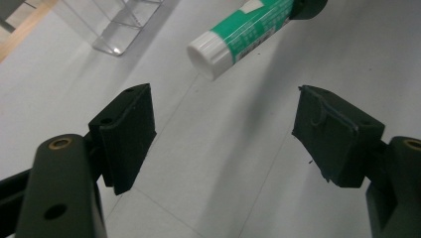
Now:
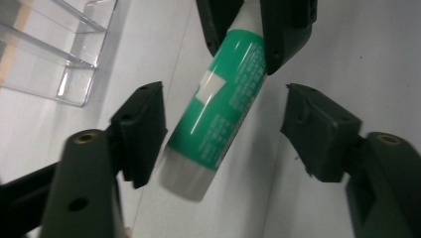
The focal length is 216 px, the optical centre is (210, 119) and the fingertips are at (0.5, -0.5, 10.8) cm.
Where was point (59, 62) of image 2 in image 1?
[108, 14]
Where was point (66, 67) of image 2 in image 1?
[112, 22]
